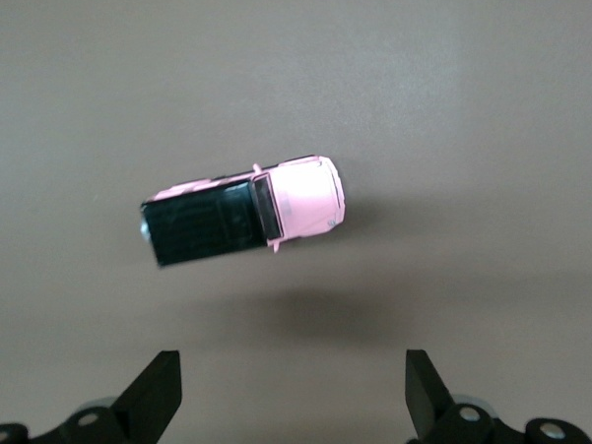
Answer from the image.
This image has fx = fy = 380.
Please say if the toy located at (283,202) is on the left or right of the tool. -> left
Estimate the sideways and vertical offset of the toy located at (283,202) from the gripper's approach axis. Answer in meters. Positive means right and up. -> -0.012, 0.061
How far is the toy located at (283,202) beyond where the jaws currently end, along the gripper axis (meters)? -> 0.081
